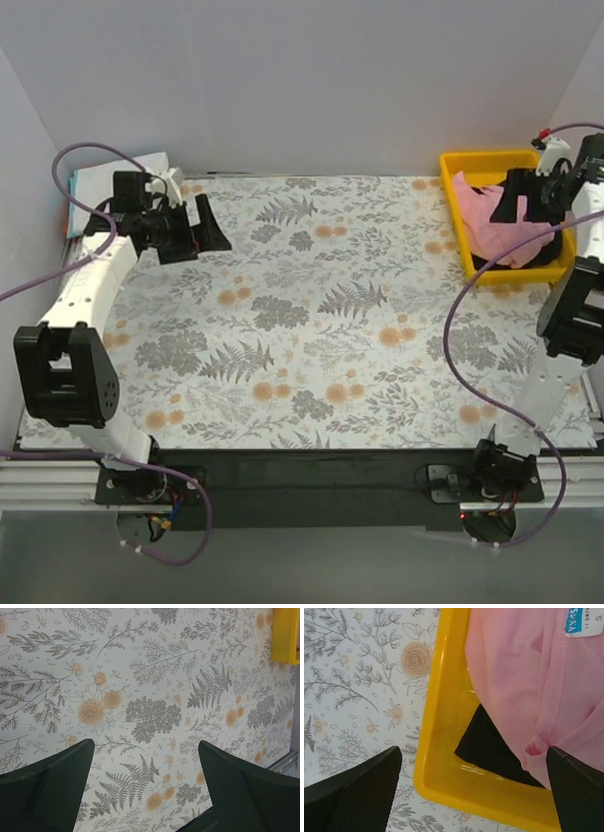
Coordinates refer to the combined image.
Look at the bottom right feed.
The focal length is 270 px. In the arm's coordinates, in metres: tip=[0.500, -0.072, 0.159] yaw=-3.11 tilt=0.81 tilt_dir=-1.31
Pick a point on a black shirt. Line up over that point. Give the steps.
Black shirt: at (486, 749)
Spot straight below the gripper: (502, 728)
Offset right in the picture ≈ -0.019 m
Offset up in the picture ≈ -0.024 m
Picture right, in the arm's axes = (cos(yaw), sin(yaw)) = (cos(-3.11), sin(-3.11)) = (-1.000, -0.032)
Picture up, in the arm's axes = (-sin(yaw), cos(yaw)) = (0.032, -1.000)
Move = offset right * picture right + offset up * picture up = -0.019 * (-1.000, -0.032) + (-0.024) * (0.032, -1.000) = (0.018, 0.025) m
New position = tip + move = (0.500, -0.072) + (0.018, 0.025) = (0.518, -0.047) m
Distance to move = sqrt(0.018^2 + 0.025^2) = 0.031 m
Lined up before moving (within 0.02 m)? 0.031 >= 0.02, so no
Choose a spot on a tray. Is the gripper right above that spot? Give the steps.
Tray: at (439, 687)
Spot straight below the gripper: (502, 728)
Offset right in the picture ≈ -0.051 m
Offset up in the picture ≈ 0.038 m
Picture right, in the arm's axes = (cos(yaw), sin(yaw)) = (cos(-3.11), sin(-3.11)) = (-1.000, -0.032)
Picture up, in the arm's axes = (-sin(yaw), cos(yaw)) = (0.032, -1.000)
Move = offset right * picture right + offset up * picture up = -0.051 * (-1.000, -0.032) + 0.038 * (0.032, -1.000) = (0.052, -0.036) m
New position = tip + move = (0.500, -0.072) + (0.052, -0.036) = (0.552, -0.108) m
Distance to move = sqrt(0.052^2 + (-0.036)^2) = 0.063 m
Lined up (within 0.02 m)? 0.063 >= 0.02, so no
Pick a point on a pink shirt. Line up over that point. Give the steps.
Pink shirt: at (600, 687)
Spot straight below the gripper: (502, 728)
Offset right in the picture ≈ 0.076 m
Offset up in the picture ≈ 0.036 m
Picture right, in the arm's axes = (cos(yaw), sin(yaw)) = (cos(-3.11), sin(-3.11)) = (-1.000, -0.032)
Picture up, in the arm's axes = (-sin(yaw), cos(yaw)) = (0.032, -1.000)
Move = offset right * picture right + offset up * picture up = 0.076 * (-1.000, -0.032) + 0.036 * (0.032, -1.000) = (-0.075, -0.038) m
New position = tip + move = (0.500, -0.072) + (-0.075, -0.038) = (0.425, -0.110) m
Distance to move = sqrt((-0.075)^2 + (-0.038)^2) = 0.084 m
Lined up before moving (within 0.02 m)? 0.084 >= 0.02, so no
